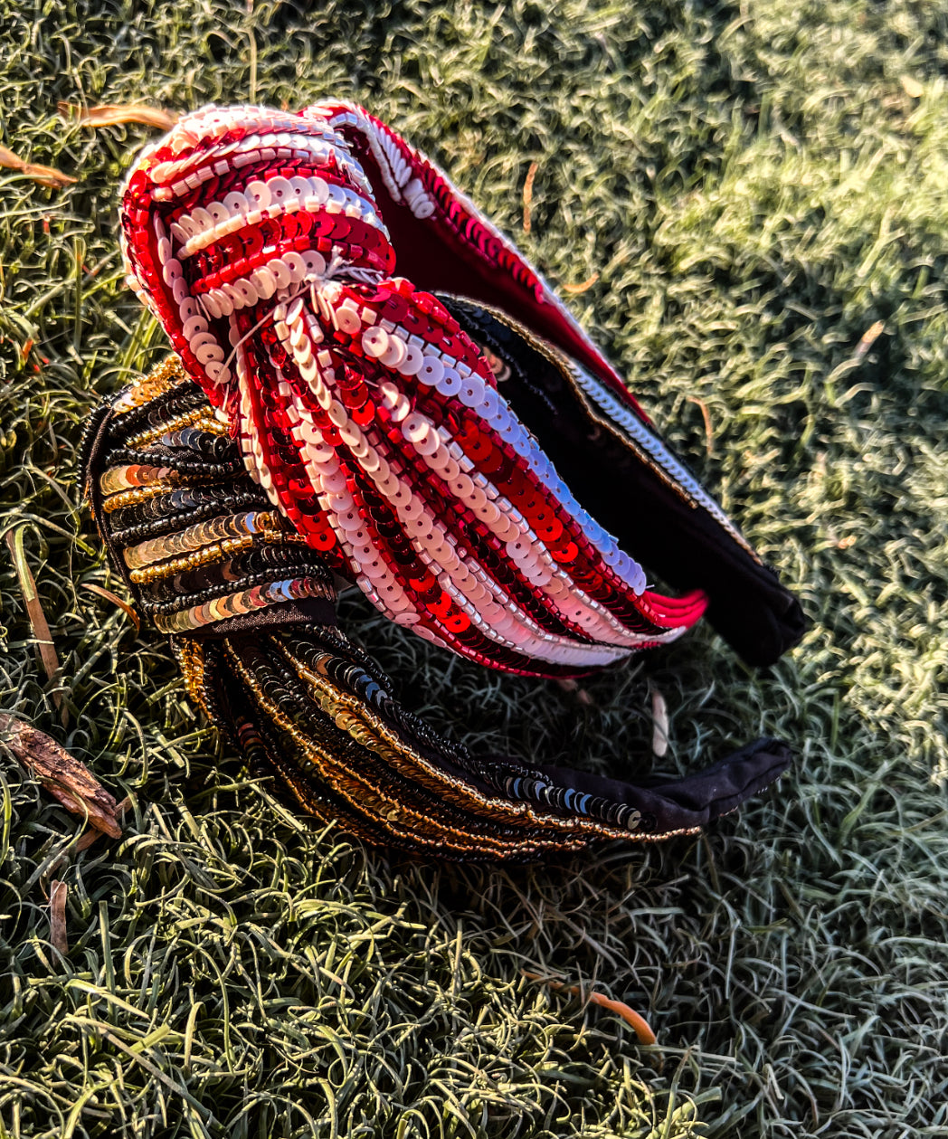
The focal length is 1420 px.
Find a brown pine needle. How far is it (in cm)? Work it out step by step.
Location: (601, 1003)
Edges: (521, 970), (654, 1033)
Size in pixels = √((654 − 521)² + (1033 − 970)²) = 147 px
Actual size ≈ 3.3 cm
Distance = focal length × actual size / size in pixels = 1420 × 3.3 / 147 = 31.9 cm
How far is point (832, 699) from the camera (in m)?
0.386
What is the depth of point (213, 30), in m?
0.413
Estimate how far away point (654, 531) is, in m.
0.337
